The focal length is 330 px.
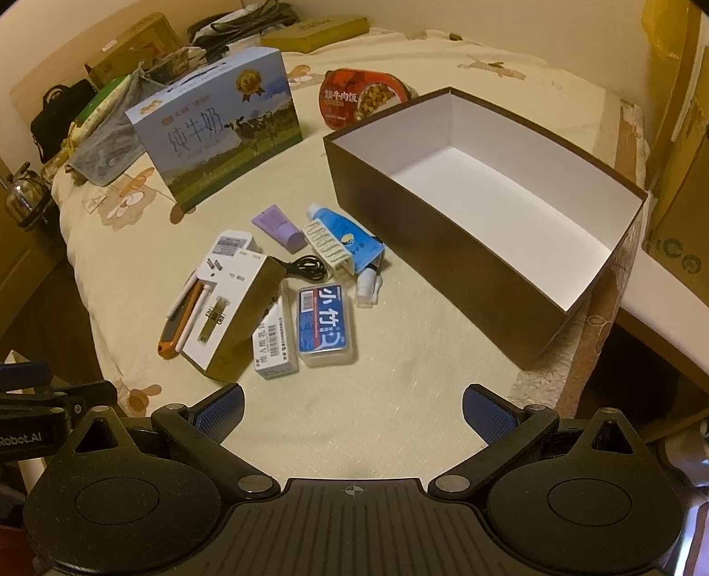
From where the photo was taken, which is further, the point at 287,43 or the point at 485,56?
the point at 287,43

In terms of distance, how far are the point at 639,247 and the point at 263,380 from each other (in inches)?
24.70

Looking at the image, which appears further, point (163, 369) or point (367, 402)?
point (163, 369)

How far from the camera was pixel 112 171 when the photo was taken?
73.6cm

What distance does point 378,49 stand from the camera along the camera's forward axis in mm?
904

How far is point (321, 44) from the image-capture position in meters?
1.002

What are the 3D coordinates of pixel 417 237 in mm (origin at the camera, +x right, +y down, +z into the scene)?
(66, -53, 347)

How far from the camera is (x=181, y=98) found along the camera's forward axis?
409 mm

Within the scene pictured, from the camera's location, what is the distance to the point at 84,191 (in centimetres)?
71.7

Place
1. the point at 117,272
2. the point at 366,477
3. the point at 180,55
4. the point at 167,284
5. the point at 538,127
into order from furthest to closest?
the point at 180,55, the point at 117,272, the point at 167,284, the point at 538,127, the point at 366,477

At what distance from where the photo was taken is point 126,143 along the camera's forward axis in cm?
78.2

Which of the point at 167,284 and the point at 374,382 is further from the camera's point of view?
the point at 167,284

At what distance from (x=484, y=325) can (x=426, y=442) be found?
134 mm

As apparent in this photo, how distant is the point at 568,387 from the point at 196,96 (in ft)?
2.077

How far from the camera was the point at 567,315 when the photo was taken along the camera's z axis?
218mm

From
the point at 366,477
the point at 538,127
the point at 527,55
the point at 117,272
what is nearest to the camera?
the point at 366,477

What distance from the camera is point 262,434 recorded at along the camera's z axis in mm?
314

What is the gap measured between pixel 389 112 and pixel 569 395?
0.420 m

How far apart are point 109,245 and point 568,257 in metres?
0.788

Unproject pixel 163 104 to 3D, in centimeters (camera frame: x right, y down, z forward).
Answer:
(-28.8, -28.4, 39.7)

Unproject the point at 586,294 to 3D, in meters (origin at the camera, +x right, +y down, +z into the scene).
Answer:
(0.197, 0.003, 0.237)

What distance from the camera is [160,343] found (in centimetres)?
37.1

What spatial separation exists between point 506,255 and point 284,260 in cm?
28.7
